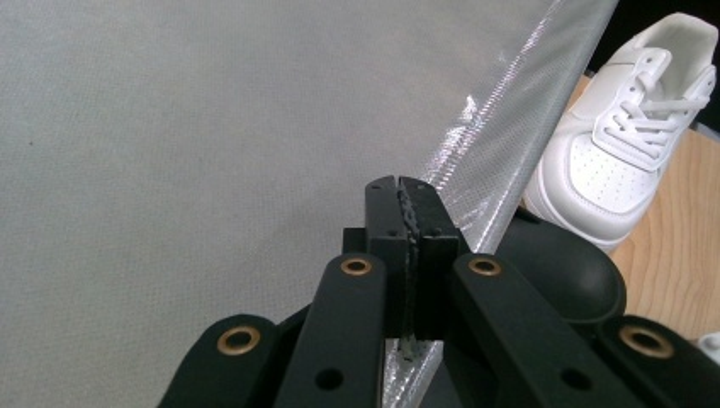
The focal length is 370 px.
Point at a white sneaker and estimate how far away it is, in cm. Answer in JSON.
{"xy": [624, 124], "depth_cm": 32.0}
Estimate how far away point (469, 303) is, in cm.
6.8
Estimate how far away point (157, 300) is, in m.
0.140
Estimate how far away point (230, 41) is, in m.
0.194
